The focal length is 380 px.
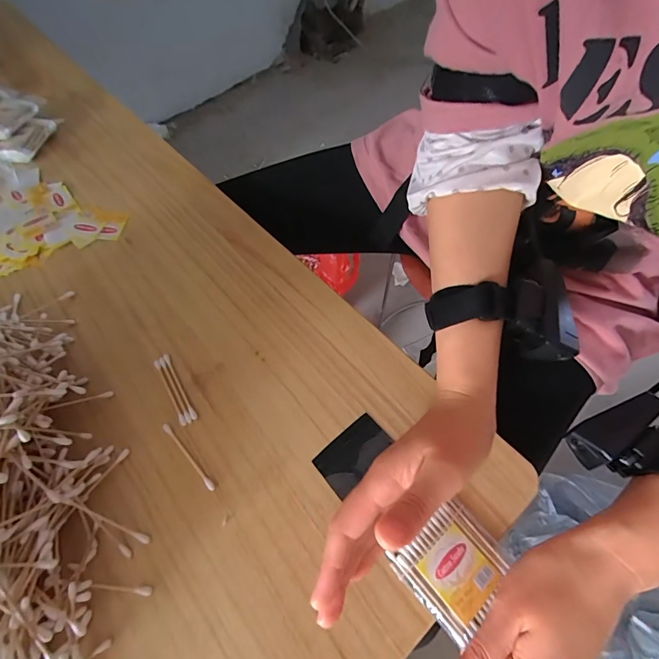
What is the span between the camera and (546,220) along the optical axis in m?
0.347

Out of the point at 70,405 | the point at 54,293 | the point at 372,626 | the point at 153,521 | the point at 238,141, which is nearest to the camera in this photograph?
the point at 372,626

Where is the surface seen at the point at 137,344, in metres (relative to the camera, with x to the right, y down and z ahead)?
(-0.182, 0.014, 0.355)

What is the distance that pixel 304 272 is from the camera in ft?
1.293

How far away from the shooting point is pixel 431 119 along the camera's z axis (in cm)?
27.7

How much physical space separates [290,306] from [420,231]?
0.551 feet

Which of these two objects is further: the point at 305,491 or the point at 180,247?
the point at 180,247

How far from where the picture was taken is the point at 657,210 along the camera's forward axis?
9.41 inches

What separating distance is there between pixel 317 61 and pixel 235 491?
1549mm

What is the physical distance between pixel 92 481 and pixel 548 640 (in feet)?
1.042

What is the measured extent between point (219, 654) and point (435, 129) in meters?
0.386

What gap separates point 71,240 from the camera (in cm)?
41.6

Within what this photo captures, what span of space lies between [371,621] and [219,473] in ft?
0.480

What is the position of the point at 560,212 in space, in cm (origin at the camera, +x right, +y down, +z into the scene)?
(20.6, -10.4, 33.6)

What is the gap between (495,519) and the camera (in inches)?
10.74

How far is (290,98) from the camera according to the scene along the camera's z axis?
4.192ft

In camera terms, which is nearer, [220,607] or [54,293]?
[220,607]

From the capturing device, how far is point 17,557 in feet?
0.797

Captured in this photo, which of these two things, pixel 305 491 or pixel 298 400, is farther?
pixel 298 400

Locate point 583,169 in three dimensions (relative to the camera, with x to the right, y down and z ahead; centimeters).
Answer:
(17.8, -11.2, 26.4)

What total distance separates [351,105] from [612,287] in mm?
1334

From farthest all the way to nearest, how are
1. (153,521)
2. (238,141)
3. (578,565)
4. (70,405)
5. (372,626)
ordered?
(238,141) > (70,405) > (153,521) > (372,626) > (578,565)

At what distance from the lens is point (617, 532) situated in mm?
226
